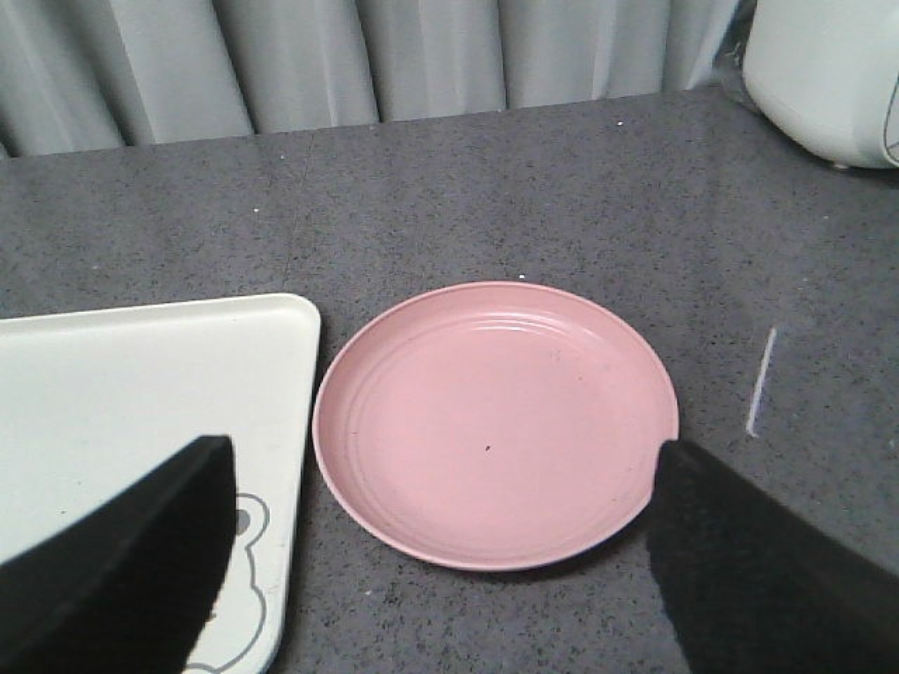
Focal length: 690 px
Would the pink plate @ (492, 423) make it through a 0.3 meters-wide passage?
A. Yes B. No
A
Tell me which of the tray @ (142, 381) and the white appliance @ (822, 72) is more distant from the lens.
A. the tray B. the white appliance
B
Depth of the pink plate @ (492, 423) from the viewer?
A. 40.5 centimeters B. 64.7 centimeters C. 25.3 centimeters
A
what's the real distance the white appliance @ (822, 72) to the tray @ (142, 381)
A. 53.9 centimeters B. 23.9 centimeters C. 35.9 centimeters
A
